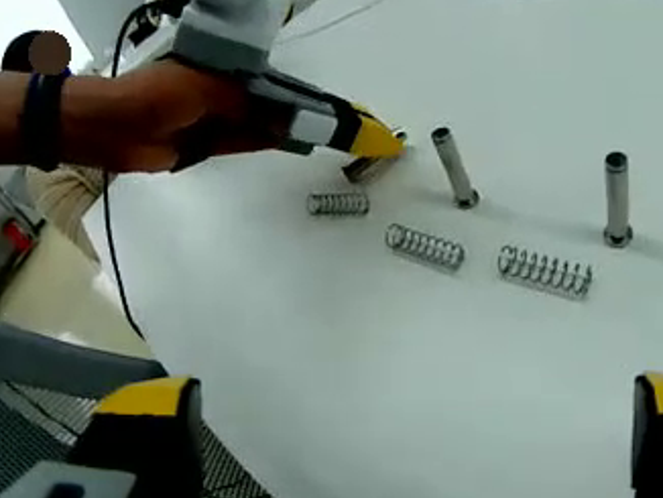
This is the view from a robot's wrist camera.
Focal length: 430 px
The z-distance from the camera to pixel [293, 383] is 25.1 cm.
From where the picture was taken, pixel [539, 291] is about 20.5 cm away.
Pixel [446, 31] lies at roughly 44.8 cm from the camera.
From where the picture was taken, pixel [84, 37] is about 351.8 cm away.
